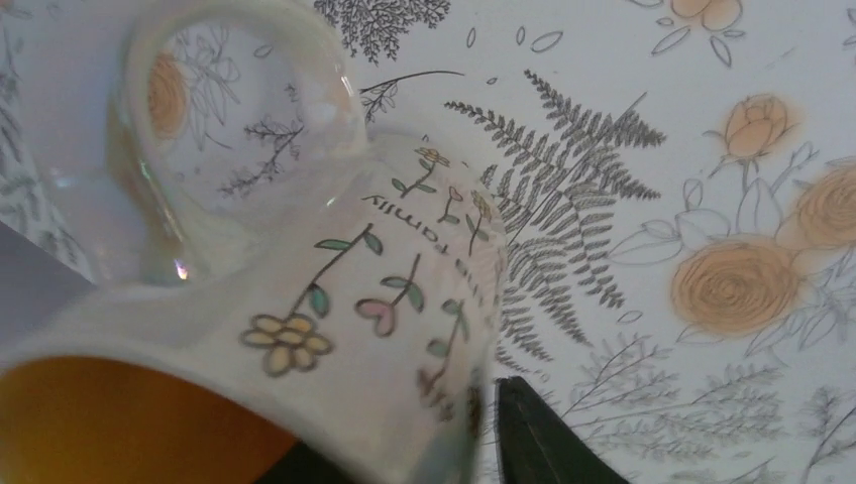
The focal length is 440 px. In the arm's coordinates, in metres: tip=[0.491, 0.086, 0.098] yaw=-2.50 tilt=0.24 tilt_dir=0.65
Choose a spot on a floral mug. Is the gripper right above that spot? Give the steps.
Floral mug: at (313, 308)
Going straight down, the gripper lands at: (489, 240)
Offset right in the picture ≈ -0.019 m
Offset up in the picture ≈ 0.029 m (measured parallel to the ground, though from here the point appears below the landing spot)
Picture right, in the arm's axes = (cos(yaw), sin(yaw)) = (cos(-2.50), sin(-2.50)) = (-0.801, -0.598)
Picture up, in the arm's axes = (-sin(yaw), cos(yaw)) = (0.598, -0.801)
Move = offset right × picture right + offset up × picture up = -0.019 × (-0.801, -0.598) + 0.029 × (0.598, -0.801) = (0.033, -0.012) m
Target = tip + move = (0.491, 0.086) + (0.033, -0.012) = (0.524, 0.074) m
Distance to move = √(0.033² + (-0.012)²) = 0.035 m
Lined up (within 0.02 m)? 0.035 ≥ 0.02, so no
